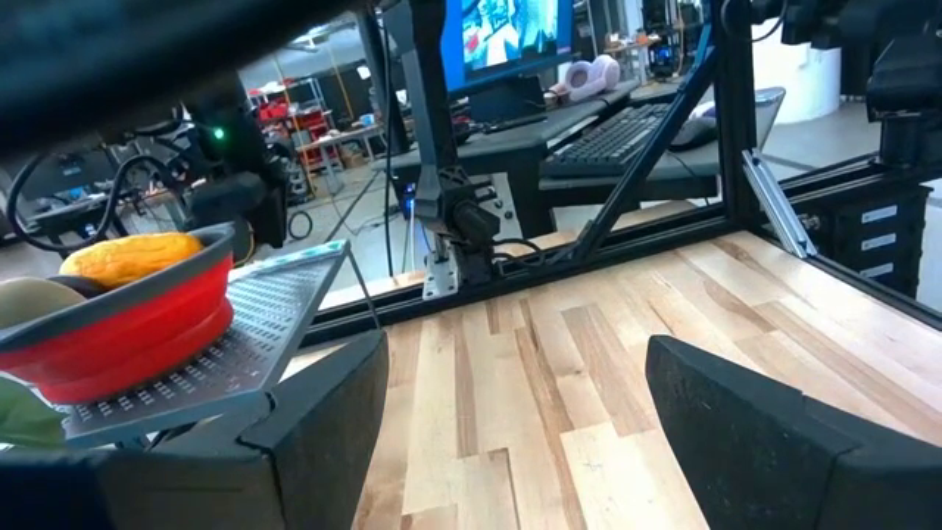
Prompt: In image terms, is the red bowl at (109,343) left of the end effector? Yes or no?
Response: yes

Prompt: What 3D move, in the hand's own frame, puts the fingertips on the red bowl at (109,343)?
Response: left: 25.1 centimeters, then down: 9.6 centimeters, then forward: 17.7 centimeters

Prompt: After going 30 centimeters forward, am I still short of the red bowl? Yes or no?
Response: no

